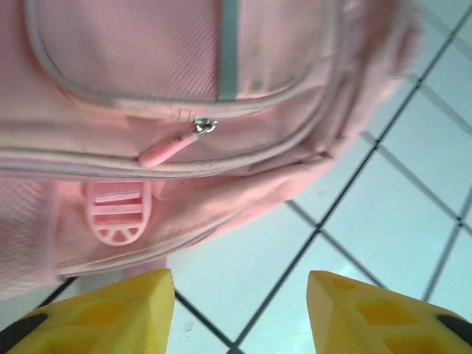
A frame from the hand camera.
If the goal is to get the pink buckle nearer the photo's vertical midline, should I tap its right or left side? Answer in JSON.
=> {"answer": "left"}
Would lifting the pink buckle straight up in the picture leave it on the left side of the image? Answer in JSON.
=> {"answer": "yes"}
